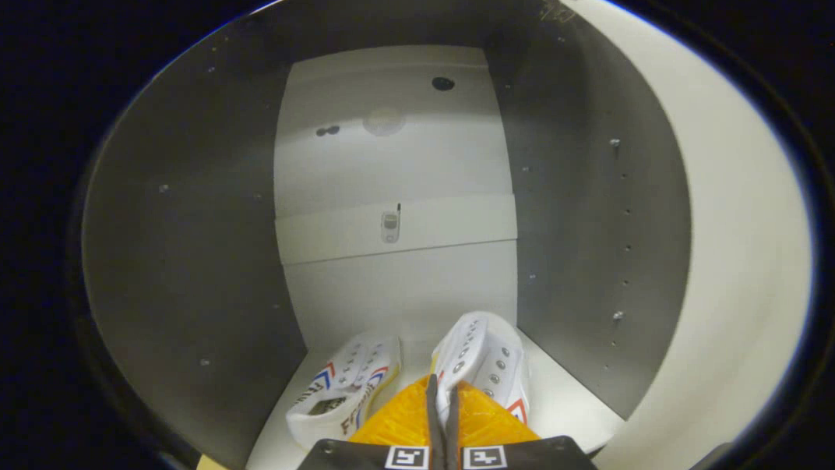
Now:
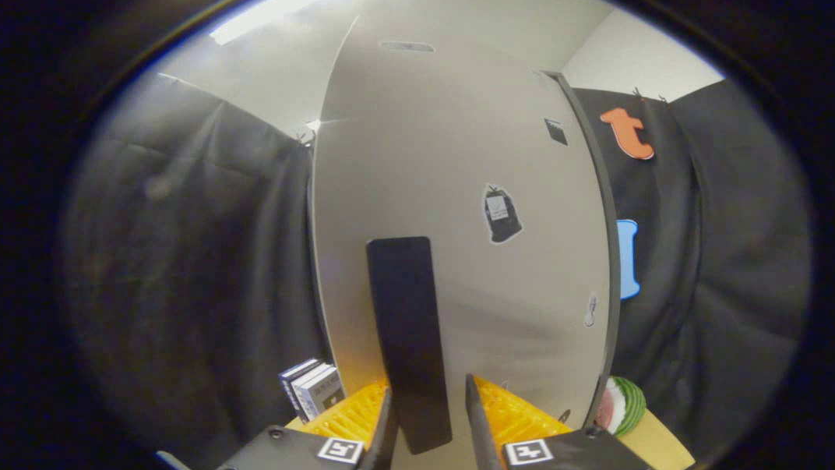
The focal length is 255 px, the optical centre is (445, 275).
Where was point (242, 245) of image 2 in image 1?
out of view
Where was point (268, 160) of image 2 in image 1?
out of view
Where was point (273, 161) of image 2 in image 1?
out of view
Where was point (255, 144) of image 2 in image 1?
out of view
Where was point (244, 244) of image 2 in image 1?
out of view
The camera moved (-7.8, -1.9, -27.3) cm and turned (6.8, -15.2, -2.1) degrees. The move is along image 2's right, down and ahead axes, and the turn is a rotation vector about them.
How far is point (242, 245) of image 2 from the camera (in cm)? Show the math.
Match in image 1: out of view, so can't triangulate
Depth by eye ≈ 58.9 cm
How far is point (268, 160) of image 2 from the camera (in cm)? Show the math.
Match in image 1: out of view, so can't triangulate
Depth by eye ≈ 65.7 cm
